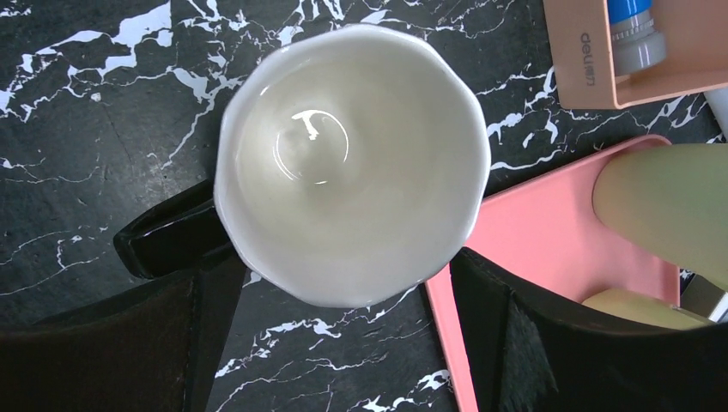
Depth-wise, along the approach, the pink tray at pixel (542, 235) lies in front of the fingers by 7.8 cm.
